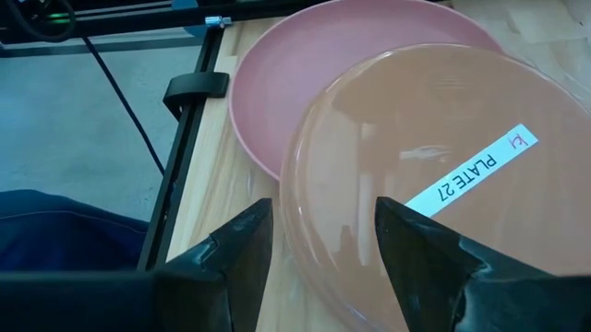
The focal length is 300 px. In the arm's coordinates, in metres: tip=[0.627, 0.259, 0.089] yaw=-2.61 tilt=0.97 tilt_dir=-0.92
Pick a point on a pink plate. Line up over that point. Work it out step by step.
Pink plate: pixel (342, 31)
Spot straight below the gripper: (328, 239)
Gap right in the image ≈ 0.022 m
Gap up in the image ≈ 0.198 m
Image right, in the arm's axes = (cos(yaw), sin(yaw)) = (cos(-2.61), sin(-2.61)) = (-0.862, -0.507)
Image up, in the arm's axes = (-sin(yaw), cos(yaw)) = (0.507, -0.862)
Move = gap right · image right + gap up · image up = 0.022 · (-0.862, -0.507) + 0.198 · (0.507, -0.862) = (0.081, -0.182) m
Goal = tip + move = (0.627, 0.259) + (0.081, -0.182) = (0.708, 0.077) m
Length of the move = √(0.081² + (-0.182)²) = 0.199 m
Lined up to begin with (within 0.02 m)? 0.199 ≥ 0.02, so no
